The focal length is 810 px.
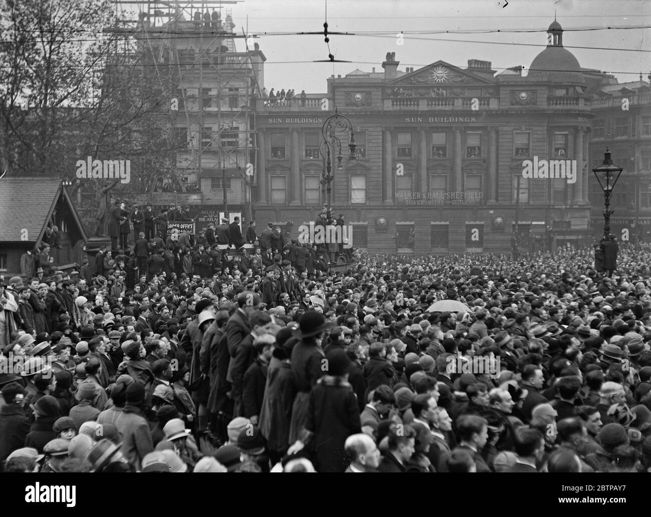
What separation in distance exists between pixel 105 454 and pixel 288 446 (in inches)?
68.0

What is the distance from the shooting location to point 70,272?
87.8 feet

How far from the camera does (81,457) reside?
284 inches

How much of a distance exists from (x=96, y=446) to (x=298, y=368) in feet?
6.44

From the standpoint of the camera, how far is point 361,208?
221 feet

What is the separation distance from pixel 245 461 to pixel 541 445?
8.70 feet

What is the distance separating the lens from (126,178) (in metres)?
38.7

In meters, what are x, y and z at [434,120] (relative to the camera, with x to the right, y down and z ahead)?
(9.17, -11.61, 68.50)

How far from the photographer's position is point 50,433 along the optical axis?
8281 mm

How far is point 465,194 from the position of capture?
228 ft

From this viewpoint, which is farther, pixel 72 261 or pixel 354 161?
pixel 354 161

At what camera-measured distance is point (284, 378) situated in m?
7.87

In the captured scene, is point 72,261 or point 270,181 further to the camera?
point 270,181

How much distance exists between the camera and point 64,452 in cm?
729

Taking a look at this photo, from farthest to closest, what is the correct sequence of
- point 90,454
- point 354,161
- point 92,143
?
point 354,161 > point 92,143 > point 90,454

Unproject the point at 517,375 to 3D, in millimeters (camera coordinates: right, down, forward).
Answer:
(2209, 1345, 9359)

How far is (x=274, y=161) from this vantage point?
6781cm

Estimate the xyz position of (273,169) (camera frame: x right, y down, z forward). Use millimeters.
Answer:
(-4324, -7415, 67875)

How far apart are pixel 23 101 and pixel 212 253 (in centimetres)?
1301

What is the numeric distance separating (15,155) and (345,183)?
3536 cm

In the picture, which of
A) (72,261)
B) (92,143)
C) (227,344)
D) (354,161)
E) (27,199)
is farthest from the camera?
(354,161)

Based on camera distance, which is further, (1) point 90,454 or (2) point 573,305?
(2) point 573,305

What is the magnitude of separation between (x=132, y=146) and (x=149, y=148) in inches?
34.1
